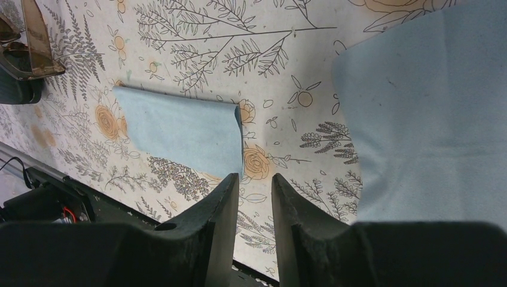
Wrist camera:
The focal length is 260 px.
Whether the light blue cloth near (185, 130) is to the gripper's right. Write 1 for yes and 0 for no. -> 0
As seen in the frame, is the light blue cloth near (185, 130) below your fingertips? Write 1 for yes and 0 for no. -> 0
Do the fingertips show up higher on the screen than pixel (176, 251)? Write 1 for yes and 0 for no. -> 1
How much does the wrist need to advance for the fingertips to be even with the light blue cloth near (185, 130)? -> 6.8cm
